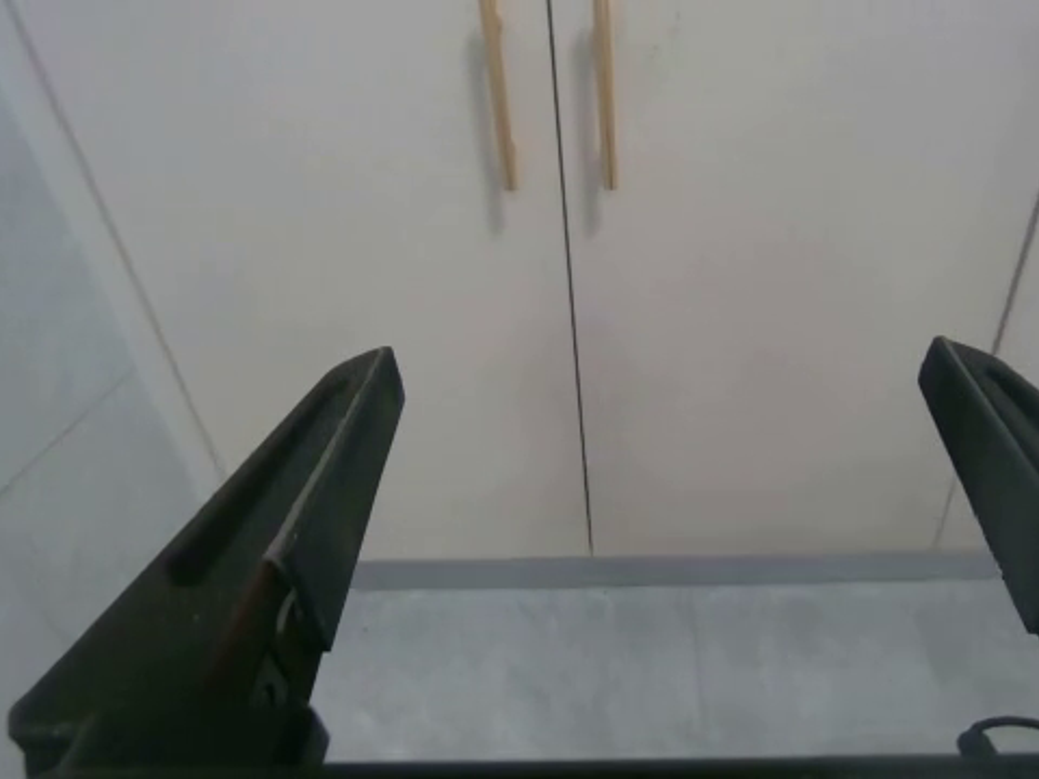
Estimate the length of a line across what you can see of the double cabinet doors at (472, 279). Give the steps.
True size ≈ 78.7 cm
Opposite edges: (137, 279), (1011, 279)
Size in the image = 1011 − 137 = 874 px
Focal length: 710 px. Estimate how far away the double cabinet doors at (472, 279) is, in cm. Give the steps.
Distance from the camera = focal length × true size / size in the image = 710 × 78.7 / 874 = 63.9 cm
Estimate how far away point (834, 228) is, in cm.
60.2
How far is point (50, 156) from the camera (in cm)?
55.8
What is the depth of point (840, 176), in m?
0.576
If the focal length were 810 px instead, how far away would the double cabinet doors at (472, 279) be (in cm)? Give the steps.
Distance from the camera = focal length × true size / size in the image = 810 × 78.7 / 874 = 72.9 cm
